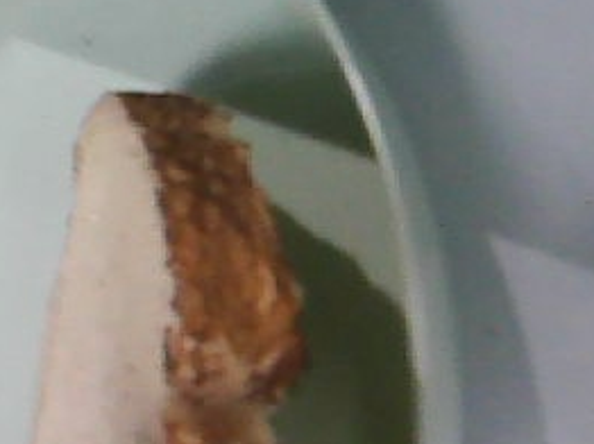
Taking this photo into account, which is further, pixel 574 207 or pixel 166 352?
pixel 574 207

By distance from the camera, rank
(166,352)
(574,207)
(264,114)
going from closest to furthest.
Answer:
(166,352), (574,207), (264,114)

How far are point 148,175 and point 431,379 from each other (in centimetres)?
4.6

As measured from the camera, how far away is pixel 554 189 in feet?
0.503

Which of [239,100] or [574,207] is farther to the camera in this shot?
[239,100]

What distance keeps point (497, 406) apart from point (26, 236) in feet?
0.386

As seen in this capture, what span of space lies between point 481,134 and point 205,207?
5.8 centimetres

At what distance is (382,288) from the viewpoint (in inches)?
6.57

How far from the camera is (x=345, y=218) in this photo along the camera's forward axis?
17.2 cm

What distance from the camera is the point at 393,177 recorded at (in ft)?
0.459

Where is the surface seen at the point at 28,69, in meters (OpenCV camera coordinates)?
(-0.058, -0.033, 0.236)

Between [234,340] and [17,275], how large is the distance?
0.140 m

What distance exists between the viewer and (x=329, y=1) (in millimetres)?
184

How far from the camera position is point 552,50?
155 millimetres

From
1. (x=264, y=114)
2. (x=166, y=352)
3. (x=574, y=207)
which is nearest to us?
(x=166, y=352)

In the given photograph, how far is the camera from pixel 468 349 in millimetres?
161

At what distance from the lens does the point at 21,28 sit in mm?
235

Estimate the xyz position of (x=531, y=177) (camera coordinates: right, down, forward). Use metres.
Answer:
(0.032, -0.006, 0.156)

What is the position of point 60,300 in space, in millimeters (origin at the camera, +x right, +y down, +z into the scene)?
(-34, 11, 159)

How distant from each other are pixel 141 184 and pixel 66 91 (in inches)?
4.27

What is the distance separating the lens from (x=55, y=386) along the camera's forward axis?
0.157m

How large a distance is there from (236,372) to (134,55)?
117mm
